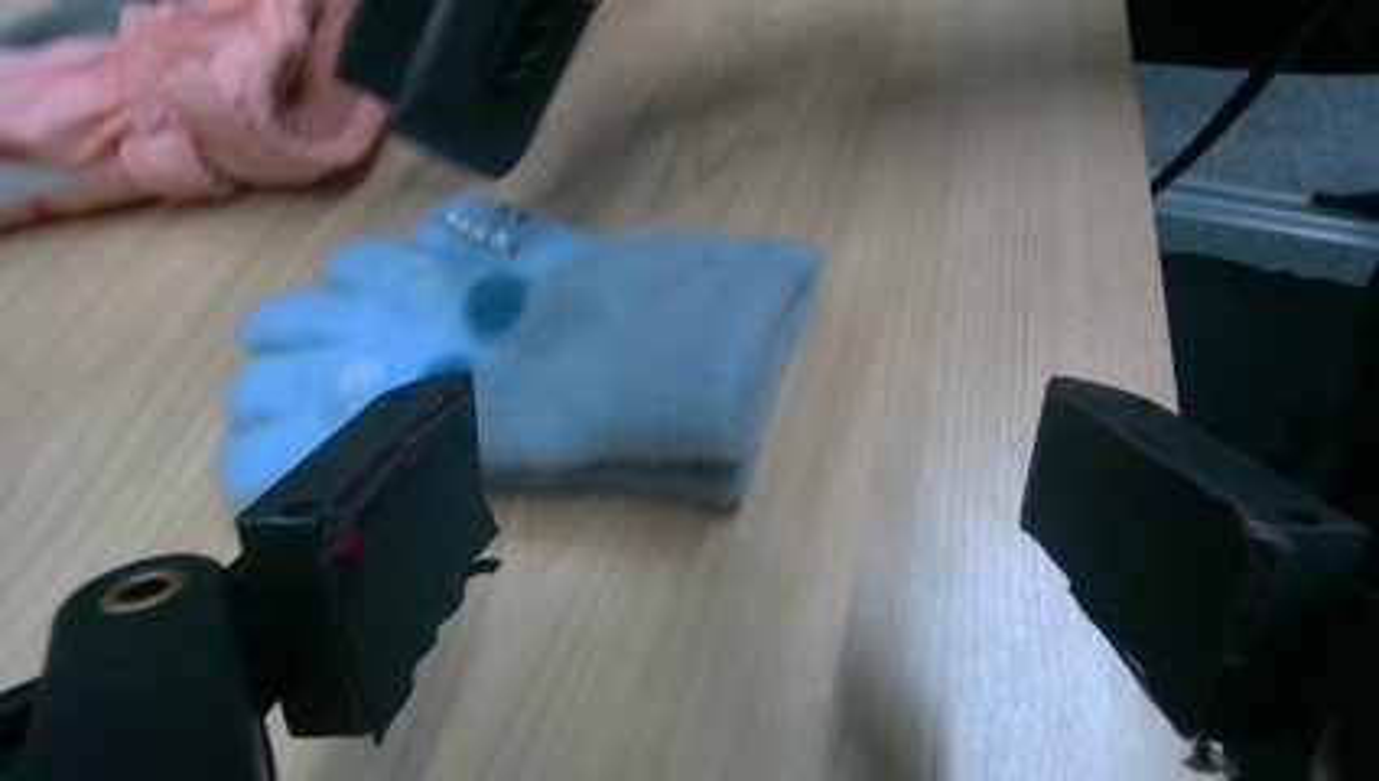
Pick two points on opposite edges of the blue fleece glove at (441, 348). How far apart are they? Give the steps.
True span ~ 13.2 cm
Edge pixels: (246, 347), (792, 351)
Span in the image = sqrt((792 - 246)**2 + (351 - 347)**2) = 546 px
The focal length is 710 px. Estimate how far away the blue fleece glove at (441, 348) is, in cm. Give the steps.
Depth = focal length * true span / span in the image = 710 * 13.2 / 546 = 17.2 cm
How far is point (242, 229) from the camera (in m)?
0.217
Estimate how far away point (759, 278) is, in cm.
16.8
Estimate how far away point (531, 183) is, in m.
0.221
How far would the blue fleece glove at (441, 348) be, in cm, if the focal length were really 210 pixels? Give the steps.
Depth = focal length * true span / span in the image = 210 * 13.2 / 546 = 5.1 cm
